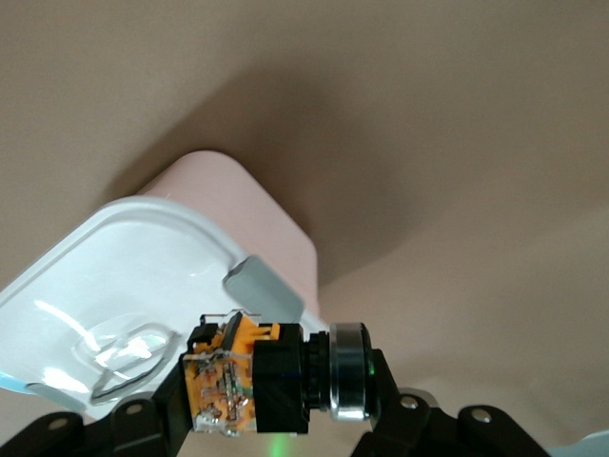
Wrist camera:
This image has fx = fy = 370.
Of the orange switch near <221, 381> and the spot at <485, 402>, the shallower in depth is the orange switch near <221, 381>.
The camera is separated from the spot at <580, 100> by 12.3 inches.
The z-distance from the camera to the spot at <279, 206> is 15.6 inches.
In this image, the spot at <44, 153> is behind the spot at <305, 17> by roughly 3.9 inches.
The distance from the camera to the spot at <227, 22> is 11.8 inches.
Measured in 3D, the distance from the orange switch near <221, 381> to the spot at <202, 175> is 8.6 inches.
